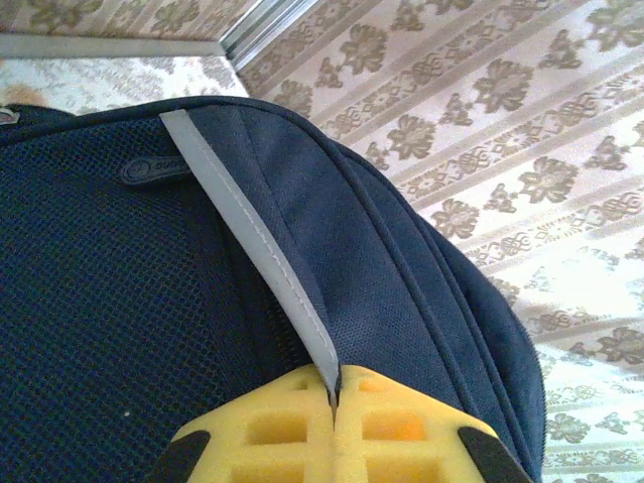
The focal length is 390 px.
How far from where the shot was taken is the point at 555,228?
54.6 cm

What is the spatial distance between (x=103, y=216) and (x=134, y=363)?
45 mm

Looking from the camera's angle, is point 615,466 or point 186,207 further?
point 615,466

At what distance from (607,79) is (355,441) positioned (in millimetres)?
565

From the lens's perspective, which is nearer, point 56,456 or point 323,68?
point 56,456

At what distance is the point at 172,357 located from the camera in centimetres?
10.1

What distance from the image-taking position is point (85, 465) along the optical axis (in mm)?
87

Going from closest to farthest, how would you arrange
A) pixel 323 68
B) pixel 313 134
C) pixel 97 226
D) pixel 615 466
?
1. pixel 97 226
2. pixel 313 134
3. pixel 323 68
4. pixel 615 466

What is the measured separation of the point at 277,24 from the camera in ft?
1.887

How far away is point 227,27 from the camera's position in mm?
566

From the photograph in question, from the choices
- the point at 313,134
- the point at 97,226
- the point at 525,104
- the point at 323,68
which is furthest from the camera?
the point at 323,68

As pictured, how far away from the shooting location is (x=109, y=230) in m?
0.114

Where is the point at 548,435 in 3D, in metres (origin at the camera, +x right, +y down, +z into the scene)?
(0.404, 0.345, 0.688)

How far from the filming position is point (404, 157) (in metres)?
0.590

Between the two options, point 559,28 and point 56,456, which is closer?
point 56,456

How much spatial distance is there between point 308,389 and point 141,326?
52mm

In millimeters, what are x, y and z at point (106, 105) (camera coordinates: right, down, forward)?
(-205, -129, 372)

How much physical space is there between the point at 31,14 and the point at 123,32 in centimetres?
10.8

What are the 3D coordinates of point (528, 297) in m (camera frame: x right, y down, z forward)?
(0.320, 0.087, 0.601)

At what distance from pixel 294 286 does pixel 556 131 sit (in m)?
0.536

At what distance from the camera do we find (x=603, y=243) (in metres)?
0.530

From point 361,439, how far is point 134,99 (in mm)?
431

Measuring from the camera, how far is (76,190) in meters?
0.117
